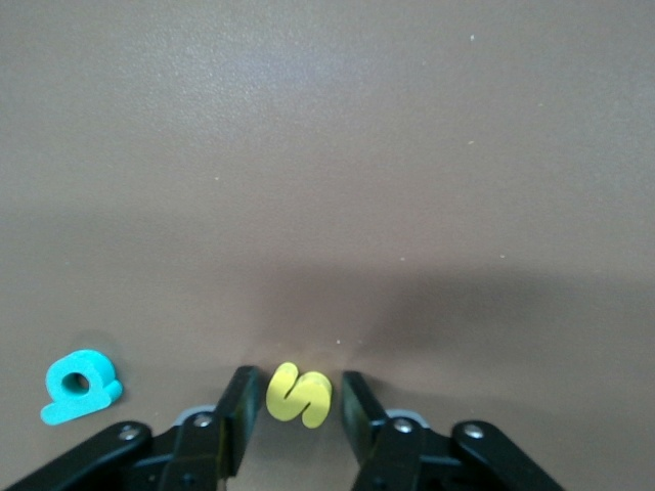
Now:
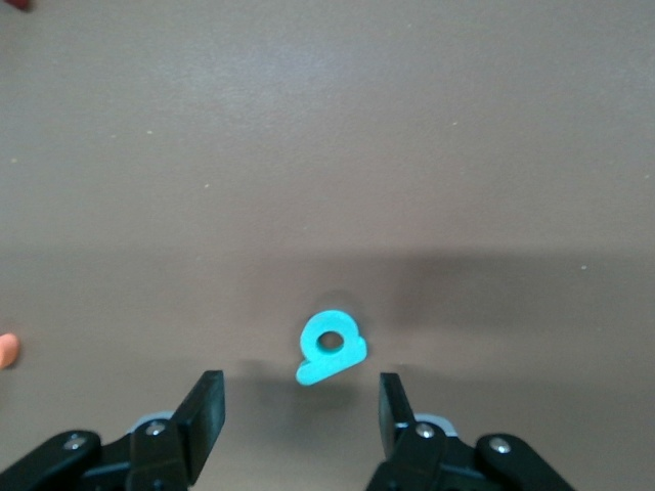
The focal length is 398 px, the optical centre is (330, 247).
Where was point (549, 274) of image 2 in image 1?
[302, 344]
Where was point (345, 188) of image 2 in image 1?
[108, 228]
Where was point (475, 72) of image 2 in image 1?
[240, 129]
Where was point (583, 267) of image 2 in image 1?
[337, 342]
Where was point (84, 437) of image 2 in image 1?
on the gripper
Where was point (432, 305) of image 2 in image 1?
[187, 359]
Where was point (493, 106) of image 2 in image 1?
[256, 167]
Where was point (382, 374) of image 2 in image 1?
on the gripper
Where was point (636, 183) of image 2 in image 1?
[391, 264]
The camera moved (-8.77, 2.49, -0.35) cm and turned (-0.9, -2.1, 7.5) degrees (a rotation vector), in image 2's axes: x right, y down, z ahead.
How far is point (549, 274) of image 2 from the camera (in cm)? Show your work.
Same point in image 1: (302, 344)
Lens distortion: small
With the camera's turn undone = (302, 344) rotated by (0.9, 2.1, -7.5) degrees = (329, 339)
Shift in x = 329 - 549 = -220 px
Pixels from centre = 329 - 330 = -1 px
Depth = (focal length * move right - pixels from centre * move ahead) / shift = (398 * (-8.77) - (-1) * (-0.35)) / (-220) = (-3490.46 - 0.35) / (-220) = -3490.81 / (-220) = 15.9 cm
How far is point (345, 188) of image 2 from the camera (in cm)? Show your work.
Same point in image 1: (108, 228)
Lens distortion: small
With the camera's turn undone = (108, 228) rotated by (0.9, 2.1, -7.5) degrees = (126, 250)
Shift in x = 126 - 345 = -219 px
Pixels from centre = 126 - 330 = -204 px
Depth = (focal length * move right - pixels from centre * move ahead) / shift = (398 * (-8.77) - (-204) * (-0.35)) / (-219) = (-3490.46 - 71.4) / (-219) = -3561.86 / (-219) = 16.3 cm
